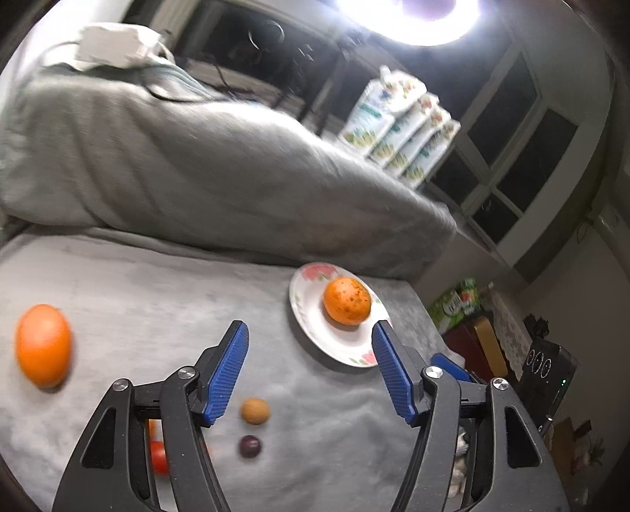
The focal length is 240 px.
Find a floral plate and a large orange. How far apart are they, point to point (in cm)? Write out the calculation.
Floral plate: at (346, 344), depth ≈ 33.4 cm
Large orange: at (346, 297), depth ≈ 32.2 cm
Difference in the image plane ≈ 7.1 cm
Depth difference = 33.4 - 32.2 = 1.2 cm
Total distance = sqrt(difference in the image plane^2 + depth difference^2) = sqrt(7.1^2 + 1.2^2) = 7.2 cm
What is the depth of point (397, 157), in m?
0.533
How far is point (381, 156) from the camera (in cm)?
51.2
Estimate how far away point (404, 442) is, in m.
0.241
